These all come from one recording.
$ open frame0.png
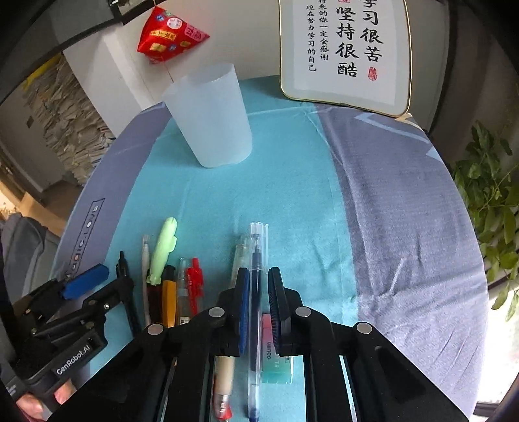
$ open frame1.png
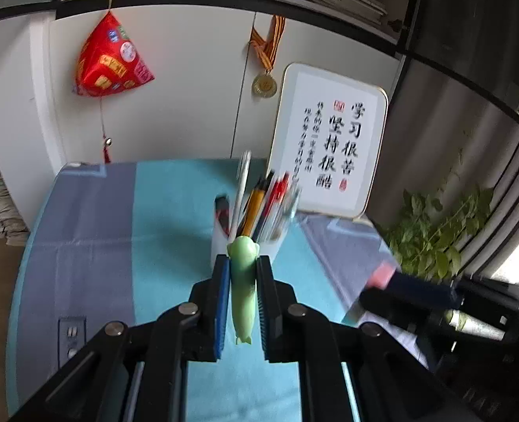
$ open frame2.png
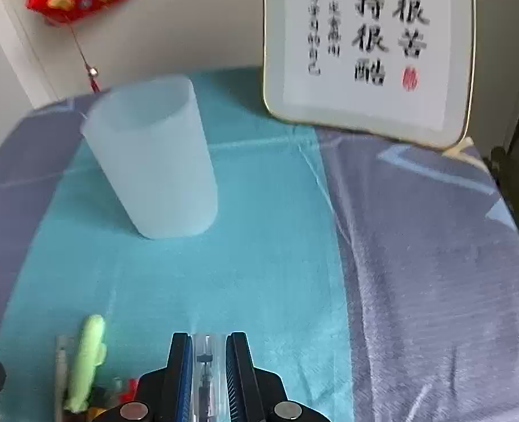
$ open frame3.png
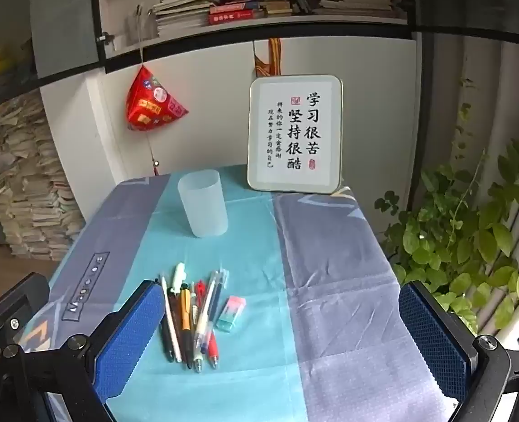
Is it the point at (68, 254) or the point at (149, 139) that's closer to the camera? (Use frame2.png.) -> the point at (149, 139)
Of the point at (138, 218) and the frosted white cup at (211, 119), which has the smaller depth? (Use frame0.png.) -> the frosted white cup at (211, 119)
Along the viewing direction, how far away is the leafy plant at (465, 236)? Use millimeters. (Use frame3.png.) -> 508 mm
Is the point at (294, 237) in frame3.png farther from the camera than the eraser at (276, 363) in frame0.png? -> yes
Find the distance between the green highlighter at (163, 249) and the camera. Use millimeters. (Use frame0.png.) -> 151 mm
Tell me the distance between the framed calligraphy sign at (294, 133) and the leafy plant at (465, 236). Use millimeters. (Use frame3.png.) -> 454 mm
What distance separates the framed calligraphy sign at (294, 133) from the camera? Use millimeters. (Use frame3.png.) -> 530 mm
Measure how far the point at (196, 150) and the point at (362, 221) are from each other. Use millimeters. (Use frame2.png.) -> 121 mm
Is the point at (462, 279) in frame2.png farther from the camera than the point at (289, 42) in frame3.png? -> no
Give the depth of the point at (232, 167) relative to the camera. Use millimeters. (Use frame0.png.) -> 203 mm
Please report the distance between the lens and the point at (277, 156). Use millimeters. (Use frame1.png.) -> 370 mm
